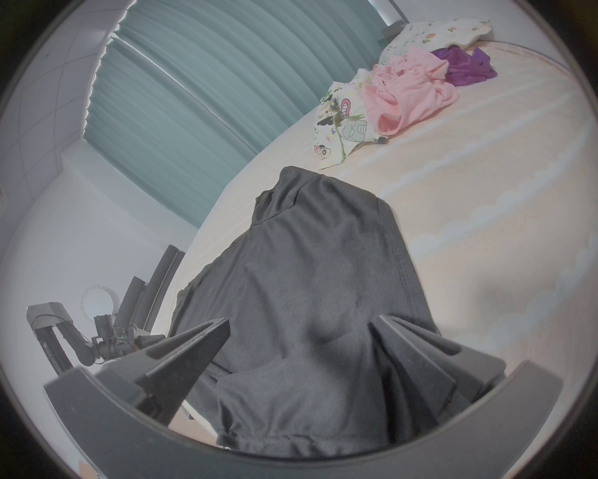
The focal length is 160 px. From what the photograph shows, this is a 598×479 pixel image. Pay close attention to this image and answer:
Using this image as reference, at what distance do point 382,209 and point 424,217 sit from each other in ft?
0.122

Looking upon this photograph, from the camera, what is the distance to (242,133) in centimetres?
138.5

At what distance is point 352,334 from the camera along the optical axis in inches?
3.90

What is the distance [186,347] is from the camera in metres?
0.050

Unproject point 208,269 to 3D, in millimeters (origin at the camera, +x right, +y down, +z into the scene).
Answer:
(-219, 73, 356)

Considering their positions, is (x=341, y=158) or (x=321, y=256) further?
(x=341, y=158)

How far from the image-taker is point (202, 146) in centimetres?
145.9

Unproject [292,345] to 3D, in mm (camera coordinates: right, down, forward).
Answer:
(-6, 90, 123)

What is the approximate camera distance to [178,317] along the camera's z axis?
33.6 centimetres

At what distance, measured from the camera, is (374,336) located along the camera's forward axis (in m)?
0.087

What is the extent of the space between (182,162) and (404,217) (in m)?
2.242

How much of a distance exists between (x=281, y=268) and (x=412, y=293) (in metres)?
0.141

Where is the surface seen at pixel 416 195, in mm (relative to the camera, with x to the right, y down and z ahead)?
(110, -41, 128)

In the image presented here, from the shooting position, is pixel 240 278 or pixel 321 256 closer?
pixel 321 256

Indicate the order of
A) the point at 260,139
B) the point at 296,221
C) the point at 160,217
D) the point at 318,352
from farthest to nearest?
the point at 160,217 → the point at 260,139 → the point at 296,221 → the point at 318,352

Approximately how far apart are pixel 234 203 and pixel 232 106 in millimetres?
1281

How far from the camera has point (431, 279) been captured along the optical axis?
0.291 feet

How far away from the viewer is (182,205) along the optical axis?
1.949 m

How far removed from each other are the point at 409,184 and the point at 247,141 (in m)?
1.730

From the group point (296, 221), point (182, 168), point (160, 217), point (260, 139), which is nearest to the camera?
point (296, 221)

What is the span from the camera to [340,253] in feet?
0.488

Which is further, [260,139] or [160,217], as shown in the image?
[160,217]

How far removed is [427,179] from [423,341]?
148mm
